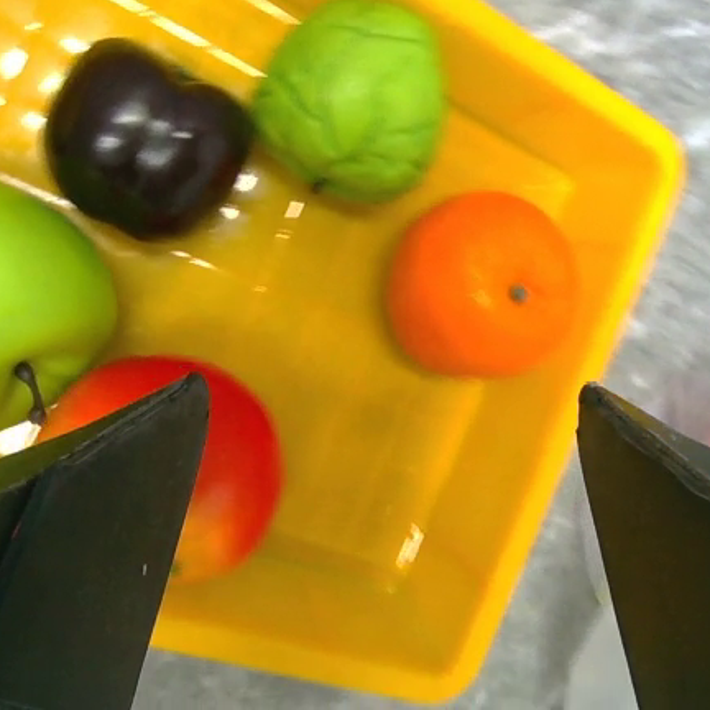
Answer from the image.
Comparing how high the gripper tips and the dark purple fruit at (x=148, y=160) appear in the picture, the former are lower.
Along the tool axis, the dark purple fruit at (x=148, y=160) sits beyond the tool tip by 79 mm.
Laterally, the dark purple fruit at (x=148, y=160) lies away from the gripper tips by 77 mm left.
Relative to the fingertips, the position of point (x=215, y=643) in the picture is lower.
